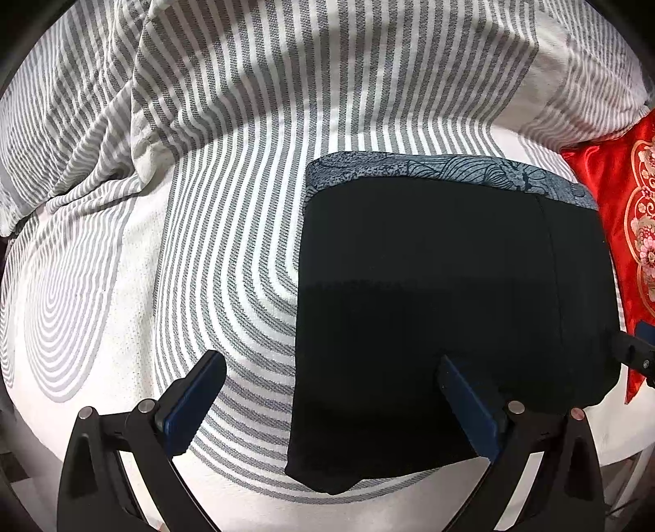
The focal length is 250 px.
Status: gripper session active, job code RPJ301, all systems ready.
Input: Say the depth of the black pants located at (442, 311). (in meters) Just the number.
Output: 0.114
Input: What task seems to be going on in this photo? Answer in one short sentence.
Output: Grippers seem to be folding a black garment on a striped cloth.
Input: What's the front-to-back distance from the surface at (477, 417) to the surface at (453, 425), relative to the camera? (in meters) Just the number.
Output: 0.030
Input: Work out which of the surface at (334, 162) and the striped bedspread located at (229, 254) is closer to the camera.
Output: surface at (334, 162)
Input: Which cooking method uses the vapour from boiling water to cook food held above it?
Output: Steaming
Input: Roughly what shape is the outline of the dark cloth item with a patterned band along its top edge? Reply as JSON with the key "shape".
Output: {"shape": "rectangle"}
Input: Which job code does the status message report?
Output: RPJ301
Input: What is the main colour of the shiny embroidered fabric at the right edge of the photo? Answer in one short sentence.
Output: The shiny embroidered fabric is red.
